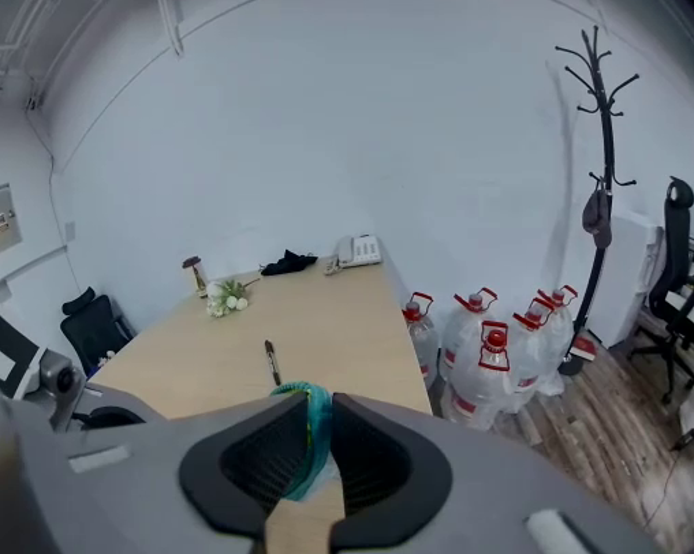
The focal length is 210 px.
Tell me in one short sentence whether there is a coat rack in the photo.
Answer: Yes, there is a coat rack on the right.
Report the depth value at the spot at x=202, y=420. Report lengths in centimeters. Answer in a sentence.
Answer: It's 5.4 cm away.
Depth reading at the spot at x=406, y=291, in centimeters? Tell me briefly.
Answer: Roughly 101.5 cm.
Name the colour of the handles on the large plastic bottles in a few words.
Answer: Bright red
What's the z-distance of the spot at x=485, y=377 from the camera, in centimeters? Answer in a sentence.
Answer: The depth is 61.4 cm.
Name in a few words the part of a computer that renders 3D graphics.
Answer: The graphics card (GPU)
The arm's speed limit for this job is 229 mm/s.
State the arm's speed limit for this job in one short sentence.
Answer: The arm's speed limit is 229 mm/s.
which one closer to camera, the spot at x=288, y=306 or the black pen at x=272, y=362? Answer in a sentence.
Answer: The black pen at x=272, y=362 is closest.
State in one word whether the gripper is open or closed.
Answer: Closed
